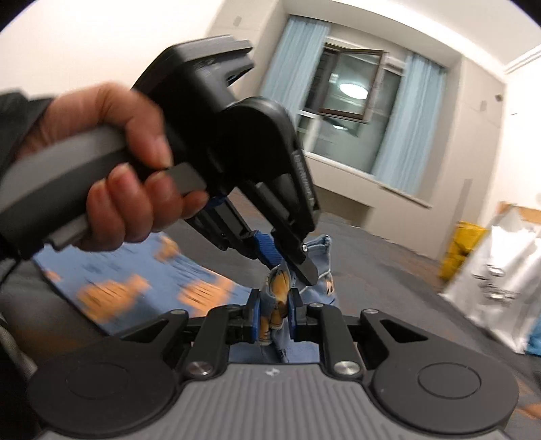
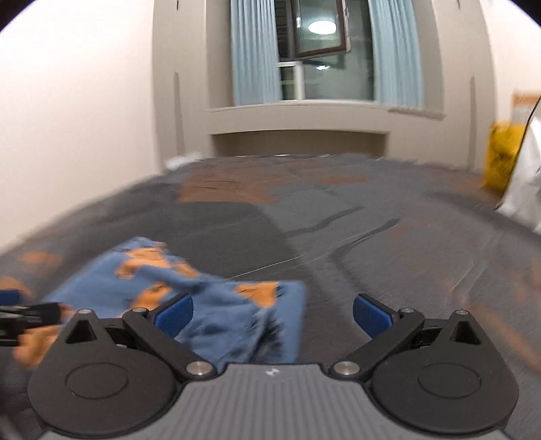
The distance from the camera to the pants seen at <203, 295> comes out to 0.196 meters.
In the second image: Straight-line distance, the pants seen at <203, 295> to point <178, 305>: 0.086 meters.
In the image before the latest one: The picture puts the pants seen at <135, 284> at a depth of 0.227 meters.
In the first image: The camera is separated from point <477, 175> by 1.561 meters.
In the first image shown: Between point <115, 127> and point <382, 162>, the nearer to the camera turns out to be point <115, 127>.
